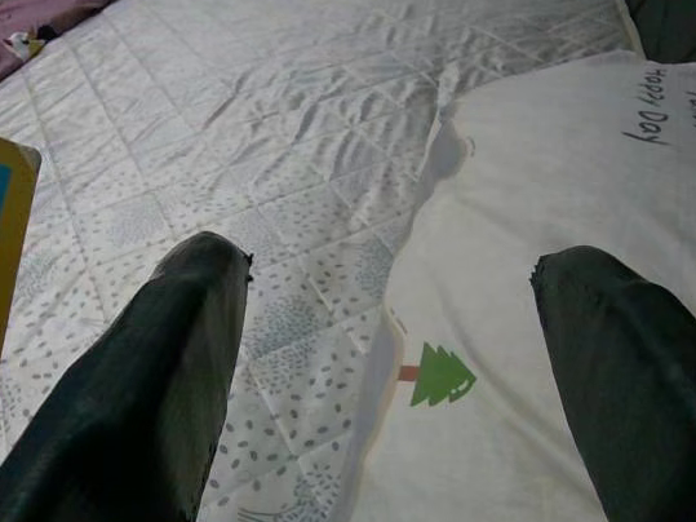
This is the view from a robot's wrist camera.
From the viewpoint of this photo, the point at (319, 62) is 36 in away.
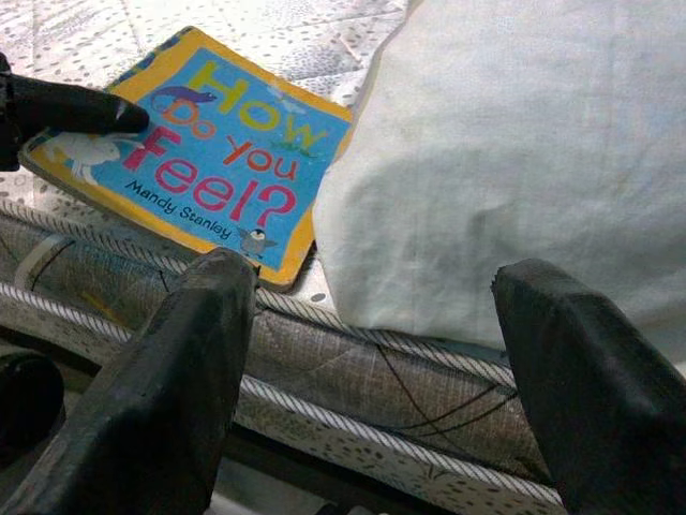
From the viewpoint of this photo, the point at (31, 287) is 13 in away.
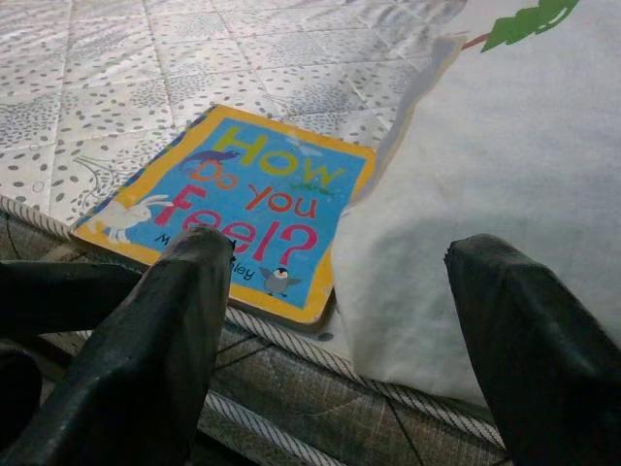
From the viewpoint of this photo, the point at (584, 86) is 6 in away.
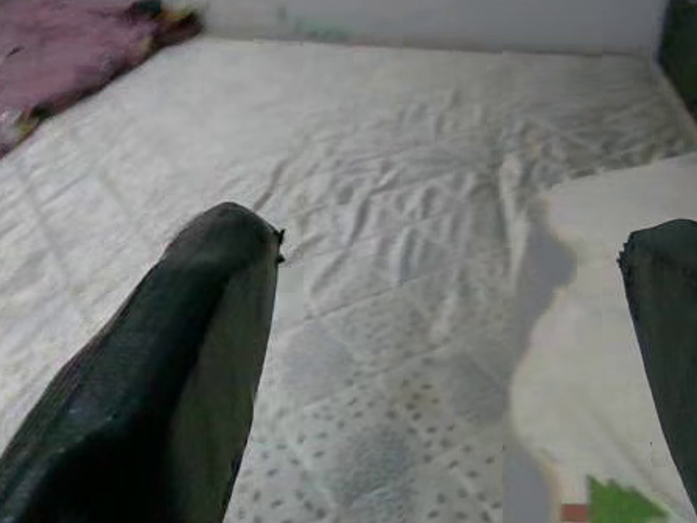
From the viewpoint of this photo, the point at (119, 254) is 31 in away.
